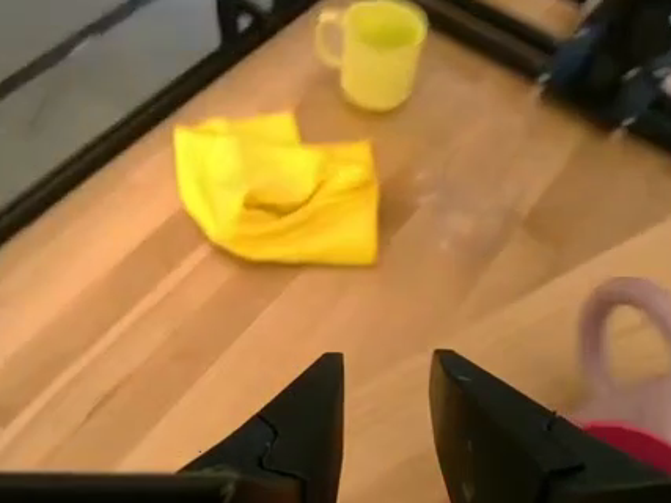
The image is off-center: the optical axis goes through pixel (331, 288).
What translation vector, in centimetres, points from the camera to the yellow-green mug? Axes: x right, y down, z forward. -> (5.4, -28.5, 54.9)
Measured from the camera, what are the coordinates of the handle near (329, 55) along x right, y down, z forward? Please use centimetres. -> (-0.3, -28.3, 62.0)
